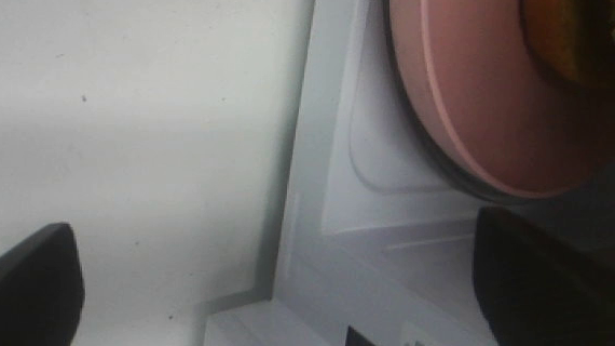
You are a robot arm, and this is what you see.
the pink plate at [527, 132] offset left or right of the fingertips	right: 0.125 m
the pink plate at [527, 132] forward offset from fingertips along the tool axis	0.150 m
